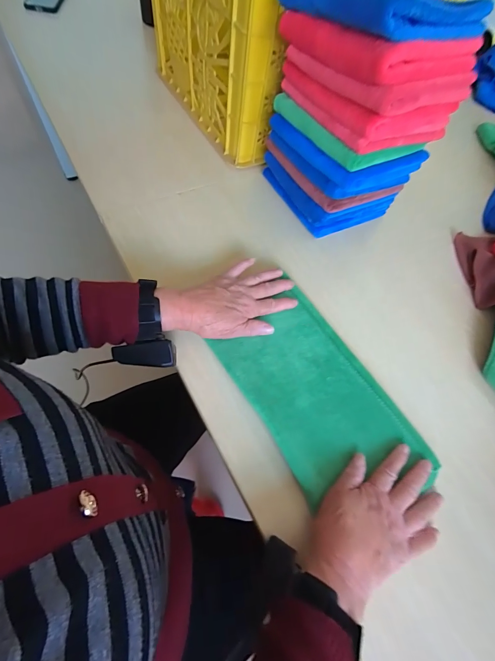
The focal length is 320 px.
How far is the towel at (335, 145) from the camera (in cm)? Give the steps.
Endpoints: (275, 96), (422, 150)
Physical size ≈ 22.3 cm
Apparent size = √((422 − 275)² + (150 − 96)²) = 157 px
Distance from the camera = focal length × physical size ÷ apparent size = 320 × 22.3 ÷ 157 = 45.5 cm
